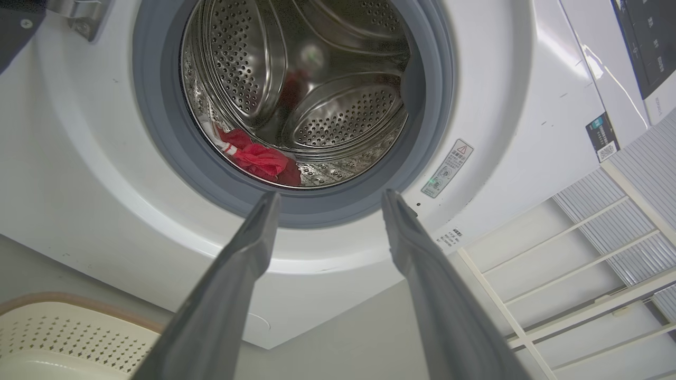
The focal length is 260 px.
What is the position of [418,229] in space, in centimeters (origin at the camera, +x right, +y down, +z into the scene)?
(2.6, 1.5, 8.2)

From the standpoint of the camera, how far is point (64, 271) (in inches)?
16.39

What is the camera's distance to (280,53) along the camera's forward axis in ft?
1.981

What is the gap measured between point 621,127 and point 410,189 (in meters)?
0.253

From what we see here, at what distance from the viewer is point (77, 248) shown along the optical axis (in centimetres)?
37.9

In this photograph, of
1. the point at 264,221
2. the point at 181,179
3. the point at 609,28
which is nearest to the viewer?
the point at 264,221

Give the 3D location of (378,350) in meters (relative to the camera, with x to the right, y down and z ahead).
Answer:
(0.145, 0.564, 0.861)

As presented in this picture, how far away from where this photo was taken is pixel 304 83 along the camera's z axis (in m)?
0.645

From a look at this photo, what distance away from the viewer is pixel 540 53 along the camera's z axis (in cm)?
23.6

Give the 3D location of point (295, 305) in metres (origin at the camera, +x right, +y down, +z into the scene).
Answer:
(-0.072, 0.221, 0.464)

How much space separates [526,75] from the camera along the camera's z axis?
0.816 ft

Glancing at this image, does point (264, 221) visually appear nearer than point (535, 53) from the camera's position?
Yes

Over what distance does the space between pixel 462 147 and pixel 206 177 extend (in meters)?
0.323

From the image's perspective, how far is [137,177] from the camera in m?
0.329

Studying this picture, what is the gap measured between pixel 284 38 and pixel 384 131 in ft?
1.106

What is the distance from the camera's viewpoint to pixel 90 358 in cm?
36.3

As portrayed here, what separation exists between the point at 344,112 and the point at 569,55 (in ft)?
1.645

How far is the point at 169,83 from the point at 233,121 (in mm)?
377

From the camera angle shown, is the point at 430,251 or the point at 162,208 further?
the point at 162,208

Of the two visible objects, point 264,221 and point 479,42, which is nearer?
point 264,221

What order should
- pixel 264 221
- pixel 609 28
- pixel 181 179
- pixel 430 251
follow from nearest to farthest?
1. pixel 430 251
2. pixel 264 221
3. pixel 609 28
4. pixel 181 179

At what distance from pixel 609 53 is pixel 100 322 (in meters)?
0.671

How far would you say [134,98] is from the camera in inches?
10.82
